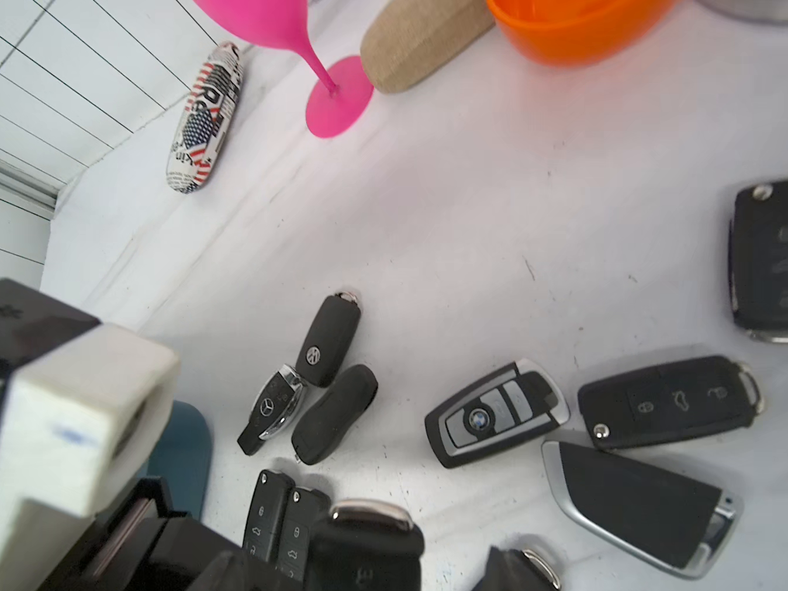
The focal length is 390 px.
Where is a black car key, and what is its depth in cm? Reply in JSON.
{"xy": [786, 264], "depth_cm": 17.1}
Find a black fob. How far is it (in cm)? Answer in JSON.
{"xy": [334, 412], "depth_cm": 26.9}
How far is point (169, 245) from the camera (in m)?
0.461
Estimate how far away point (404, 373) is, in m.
0.270
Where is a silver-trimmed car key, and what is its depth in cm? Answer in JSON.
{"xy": [662, 515], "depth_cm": 17.5}
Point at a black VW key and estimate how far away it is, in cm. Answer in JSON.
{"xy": [307, 503], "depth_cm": 26.9}
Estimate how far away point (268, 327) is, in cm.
34.9
